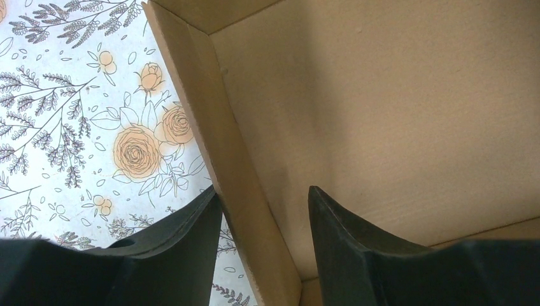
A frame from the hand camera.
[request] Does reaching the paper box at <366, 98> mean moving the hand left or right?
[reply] right
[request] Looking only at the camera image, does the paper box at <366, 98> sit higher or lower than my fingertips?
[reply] higher
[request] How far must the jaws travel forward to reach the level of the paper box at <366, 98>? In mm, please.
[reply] 54 millimetres
